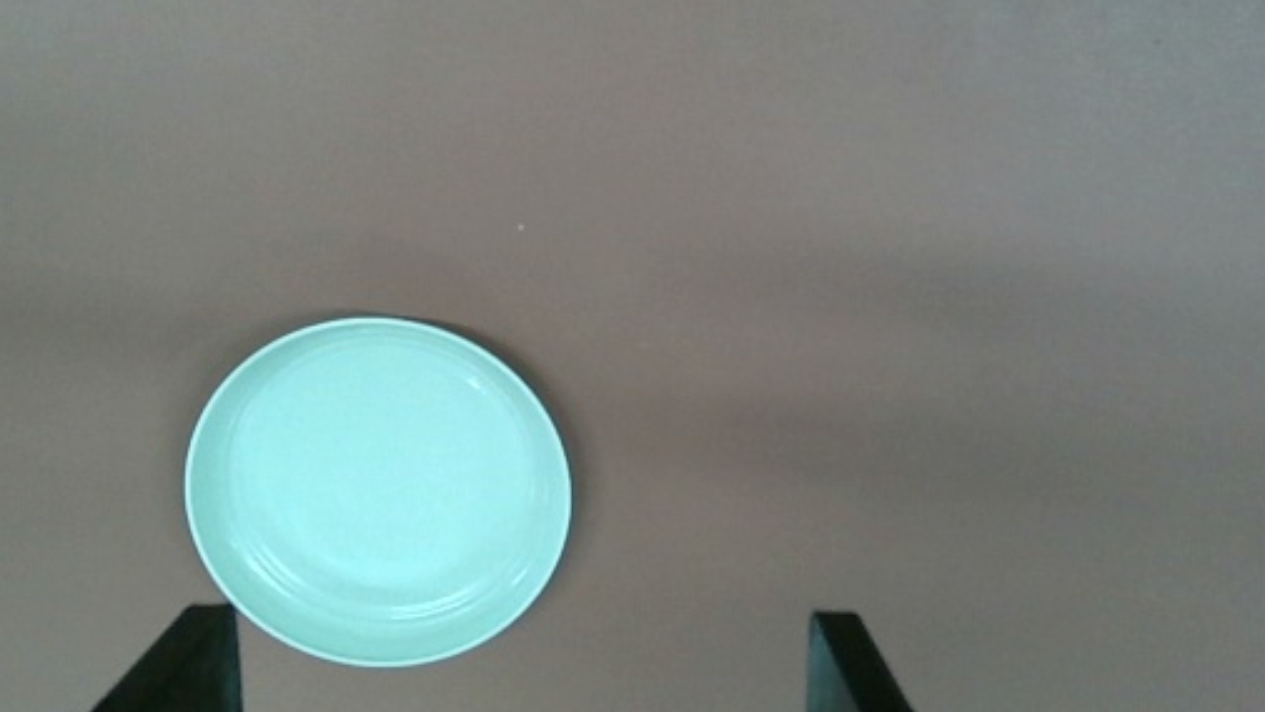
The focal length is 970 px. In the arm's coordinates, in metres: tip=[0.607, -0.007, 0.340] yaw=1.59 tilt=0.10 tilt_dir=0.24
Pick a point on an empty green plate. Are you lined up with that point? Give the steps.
Empty green plate: pixel (379, 487)
Spot straight below the gripper: (553, 253)
Gap right in the picture: about -0.096 m
Gap up in the picture: about -0.127 m
Picture right, in the arm's axes = (cos(yaw), sin(yaw)) = (cos(1.59), sin(1.59)) = (-0.019, 1.000)
Picture up, in the arm's axes = (-sin(yaw), cos(yaw)) = (-1.000, -0.019)
Move = gap right * picture right + gap up * picture up = -0.096 * (-0.019, 1.000) + (-0.127) * (-1.000, -0.019) = (0.129, -0.094) m
New position = tip + move = (0.607, -0.007) + (0.129, -0.094) = (0.736, -0.101) m
Length of the move = sqrt(0.129^2 + (-0.094)^2) = 0.160 m
Lined up (within 0.02 m)? 0.160 >= 0.02, so no
